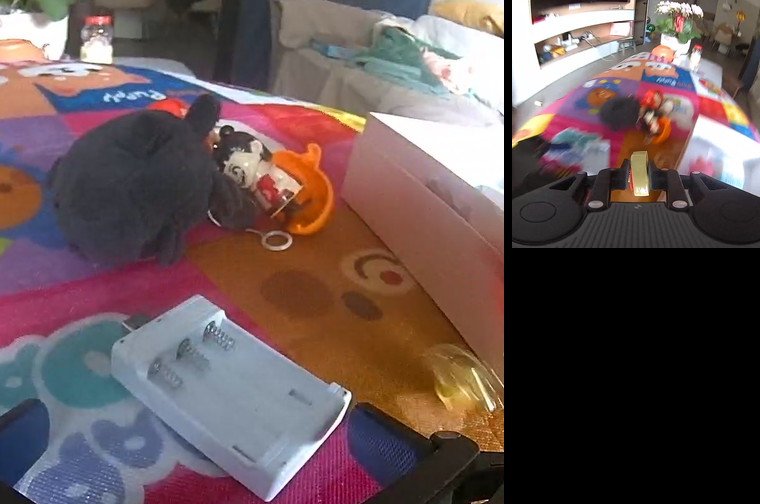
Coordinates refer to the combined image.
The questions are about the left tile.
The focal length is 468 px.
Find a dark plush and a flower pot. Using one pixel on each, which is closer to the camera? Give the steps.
Dark plush: at (132, 191), depth ≈ 19.4 cm
Flower pot: at (19, 22), depth ≈ 89.7 cm
Compare the depths: 19.4 < 89.7
Closer to the camera: dark plush
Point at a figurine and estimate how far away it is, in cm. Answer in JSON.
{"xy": [257, 169], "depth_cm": 25.3}
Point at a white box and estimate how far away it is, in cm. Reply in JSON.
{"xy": [476, 229], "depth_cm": 19.8}
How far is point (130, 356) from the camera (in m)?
0.157
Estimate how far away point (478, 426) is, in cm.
17.2
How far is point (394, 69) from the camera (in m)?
1.265
